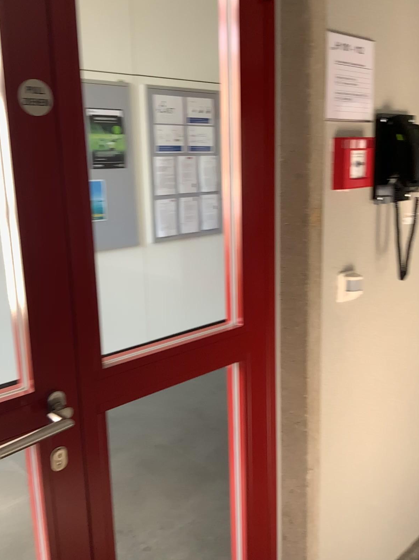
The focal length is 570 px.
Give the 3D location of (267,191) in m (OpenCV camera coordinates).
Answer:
(0.15, -0.22, 1.42)

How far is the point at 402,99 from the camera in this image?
1.72m

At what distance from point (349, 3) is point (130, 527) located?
2.09 m

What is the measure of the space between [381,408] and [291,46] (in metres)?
1.19

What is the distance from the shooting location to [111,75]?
13.5ft

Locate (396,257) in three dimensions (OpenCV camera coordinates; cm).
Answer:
(61, -7, 184)

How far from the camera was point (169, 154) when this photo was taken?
15.0ft

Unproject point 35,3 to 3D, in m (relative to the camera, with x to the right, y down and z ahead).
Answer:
(-0.29, -0.46, 0.94)

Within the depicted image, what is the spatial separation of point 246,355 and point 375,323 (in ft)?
1.85

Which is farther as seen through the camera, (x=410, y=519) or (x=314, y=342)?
(x=410, y=519)

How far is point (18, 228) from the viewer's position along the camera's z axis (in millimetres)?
968

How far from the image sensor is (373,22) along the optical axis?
157 cm

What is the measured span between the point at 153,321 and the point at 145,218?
2.85ft

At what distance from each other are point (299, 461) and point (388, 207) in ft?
2.65

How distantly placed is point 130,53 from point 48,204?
3557 millimetres

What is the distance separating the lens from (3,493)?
264cm

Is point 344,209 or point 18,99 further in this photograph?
point 344,209

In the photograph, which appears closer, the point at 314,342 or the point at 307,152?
the point at 307,152

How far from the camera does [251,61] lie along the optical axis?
1.32 metres

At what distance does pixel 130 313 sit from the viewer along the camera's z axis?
4.53 m

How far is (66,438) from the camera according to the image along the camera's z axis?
3.58ft

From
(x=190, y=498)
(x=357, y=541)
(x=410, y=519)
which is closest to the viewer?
(x=357, y=541)

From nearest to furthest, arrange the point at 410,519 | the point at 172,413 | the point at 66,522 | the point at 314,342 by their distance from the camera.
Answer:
the point at 66,522, the point at 314,342, the point at 410,519, the point at 172,413
